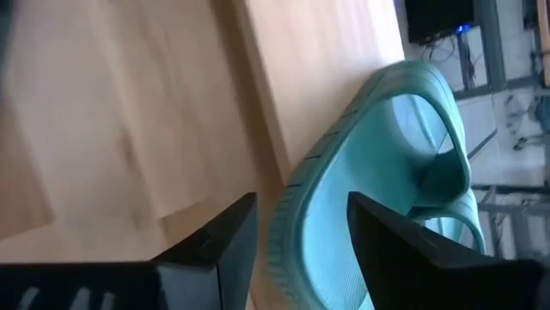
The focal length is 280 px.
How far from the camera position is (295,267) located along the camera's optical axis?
0.13 m

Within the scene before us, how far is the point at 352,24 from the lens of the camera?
0.23m

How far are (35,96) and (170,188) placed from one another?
79 millimetres

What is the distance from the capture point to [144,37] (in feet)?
0.55

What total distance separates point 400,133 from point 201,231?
0.701ft

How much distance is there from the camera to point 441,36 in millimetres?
2346

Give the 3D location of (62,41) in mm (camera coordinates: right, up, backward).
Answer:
(-111, 57, -141)

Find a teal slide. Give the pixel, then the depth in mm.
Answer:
[388,147], 224 mm

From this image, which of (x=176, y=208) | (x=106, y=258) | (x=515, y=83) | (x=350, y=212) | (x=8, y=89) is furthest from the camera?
(x=515, y=83)

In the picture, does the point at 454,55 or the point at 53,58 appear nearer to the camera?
the point at 53,58

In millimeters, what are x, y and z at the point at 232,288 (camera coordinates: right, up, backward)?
(-12, -33, -68)

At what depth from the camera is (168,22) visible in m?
0.18

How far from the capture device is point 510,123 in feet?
12.59

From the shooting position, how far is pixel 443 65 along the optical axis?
2731 millimetres

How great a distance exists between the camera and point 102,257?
14.7 centimetres

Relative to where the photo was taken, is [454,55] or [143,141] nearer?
[143,141]

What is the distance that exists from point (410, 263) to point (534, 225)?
399.9cm

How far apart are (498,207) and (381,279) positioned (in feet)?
12.64
